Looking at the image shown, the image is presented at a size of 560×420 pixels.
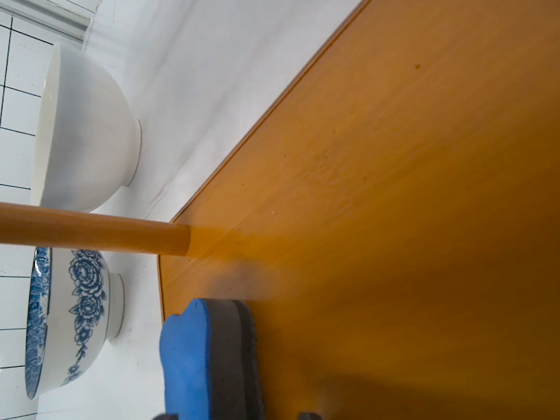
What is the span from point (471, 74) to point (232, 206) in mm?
94

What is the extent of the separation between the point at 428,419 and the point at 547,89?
0.224 feet

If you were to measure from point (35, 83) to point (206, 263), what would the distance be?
0.575m

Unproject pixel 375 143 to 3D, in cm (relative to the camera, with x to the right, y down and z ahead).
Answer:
(2.6, -1.7, 10.3)

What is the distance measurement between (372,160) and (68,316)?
0.205 metres

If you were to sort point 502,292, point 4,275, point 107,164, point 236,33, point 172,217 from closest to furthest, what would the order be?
point 502,292 < point 236,33 < point 172,217 < point 107,164 < point 4,275

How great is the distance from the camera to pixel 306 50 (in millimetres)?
140

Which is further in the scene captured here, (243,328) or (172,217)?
(172,217)

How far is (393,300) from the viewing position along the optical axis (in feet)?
0.303

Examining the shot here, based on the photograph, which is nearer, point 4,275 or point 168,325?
point 168,325

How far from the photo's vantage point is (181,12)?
9.70 inches

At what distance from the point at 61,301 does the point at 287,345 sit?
167mm

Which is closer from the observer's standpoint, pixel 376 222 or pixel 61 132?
pixel 376 222

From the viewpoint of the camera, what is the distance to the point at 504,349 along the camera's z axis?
0.075 meters

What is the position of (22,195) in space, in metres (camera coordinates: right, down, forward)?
(-0.424, -0.023, 0.530)

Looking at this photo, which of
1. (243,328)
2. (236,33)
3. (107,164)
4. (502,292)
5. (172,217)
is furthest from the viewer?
(107,164)

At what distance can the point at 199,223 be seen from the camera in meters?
0.170

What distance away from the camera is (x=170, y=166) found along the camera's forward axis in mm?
223

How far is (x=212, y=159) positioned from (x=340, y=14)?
3.38 inches

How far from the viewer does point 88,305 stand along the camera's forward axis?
0.713 ft

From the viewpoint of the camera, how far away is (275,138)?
0.451ft

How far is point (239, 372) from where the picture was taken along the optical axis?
113 mm

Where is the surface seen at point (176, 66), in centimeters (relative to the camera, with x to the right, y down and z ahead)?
(-7.2, -9.1, 23.9)
